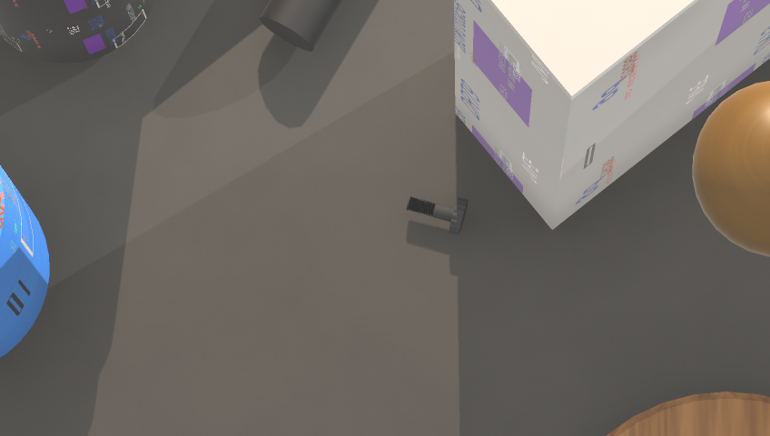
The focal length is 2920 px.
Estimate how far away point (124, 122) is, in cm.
115.3
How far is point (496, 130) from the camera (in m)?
1.096
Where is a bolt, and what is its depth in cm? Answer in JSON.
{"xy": [441, 212], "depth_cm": 113.2}
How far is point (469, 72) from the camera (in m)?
1.061
